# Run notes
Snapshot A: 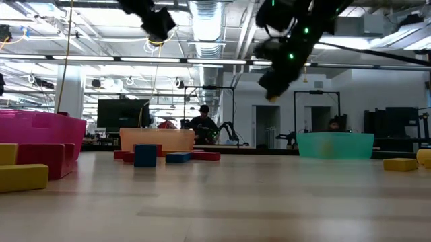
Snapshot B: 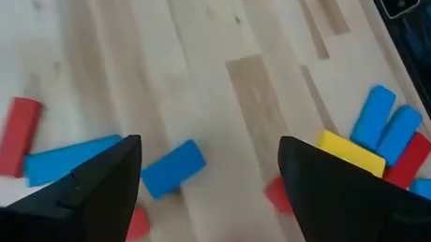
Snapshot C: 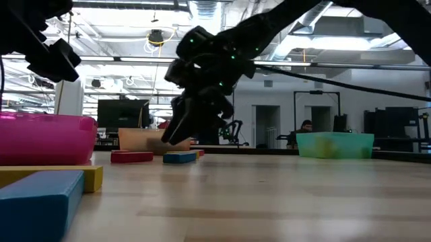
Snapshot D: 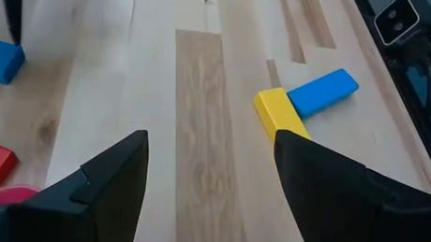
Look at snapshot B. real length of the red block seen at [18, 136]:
0.074 m
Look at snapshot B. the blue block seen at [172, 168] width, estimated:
0.030 m
